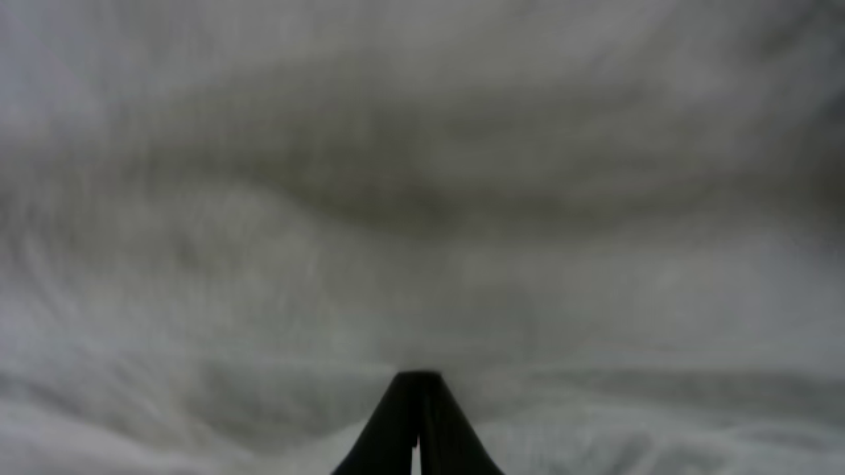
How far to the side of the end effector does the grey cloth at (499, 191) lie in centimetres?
1.8 centimetres to the right.
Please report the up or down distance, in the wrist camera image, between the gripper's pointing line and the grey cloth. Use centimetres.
4.2 centimetres up.
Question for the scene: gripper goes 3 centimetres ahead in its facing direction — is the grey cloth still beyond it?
No.
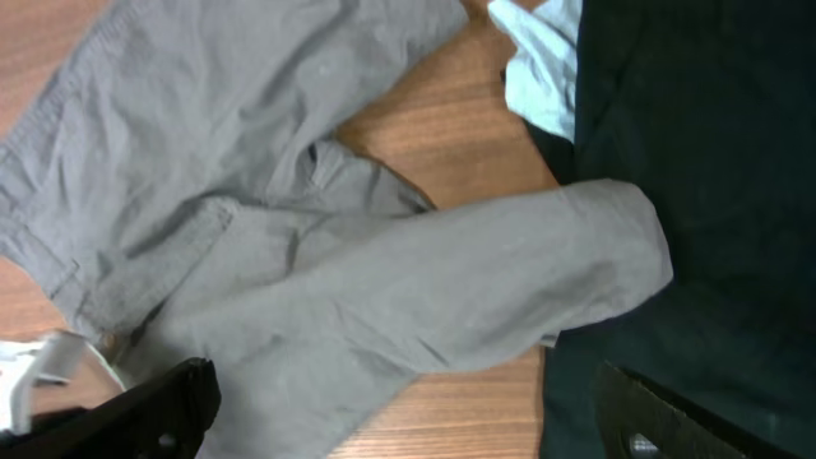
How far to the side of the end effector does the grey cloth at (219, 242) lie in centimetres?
17.6 centimetres to the left.
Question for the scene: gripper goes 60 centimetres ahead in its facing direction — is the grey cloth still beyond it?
No.
